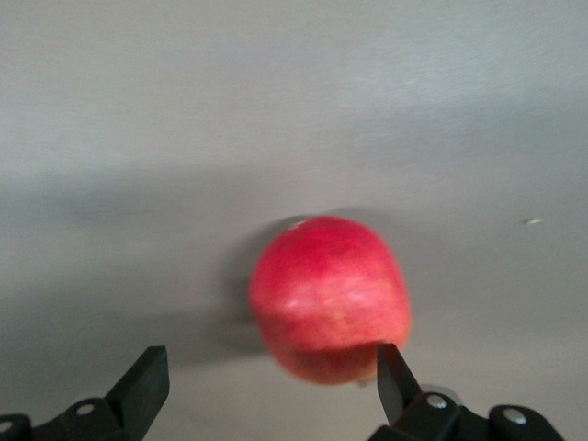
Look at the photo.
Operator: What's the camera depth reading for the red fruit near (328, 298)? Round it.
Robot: 16 centimeters
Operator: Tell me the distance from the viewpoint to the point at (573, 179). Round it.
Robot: 20 centimeters
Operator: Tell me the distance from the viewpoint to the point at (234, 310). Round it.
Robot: 21 centimeters
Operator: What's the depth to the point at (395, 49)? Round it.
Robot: 18 centimeters
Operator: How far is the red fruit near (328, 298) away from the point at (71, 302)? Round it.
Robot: 15 centimeters
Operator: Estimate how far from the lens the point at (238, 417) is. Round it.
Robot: 22 centimeters
